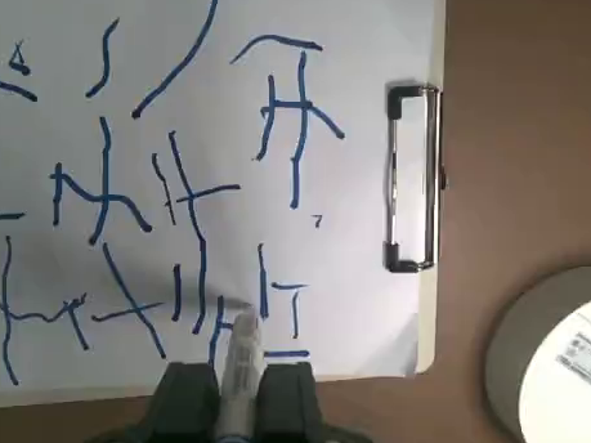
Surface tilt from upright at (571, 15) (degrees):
90
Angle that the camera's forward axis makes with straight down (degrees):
14
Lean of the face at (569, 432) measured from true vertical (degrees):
76
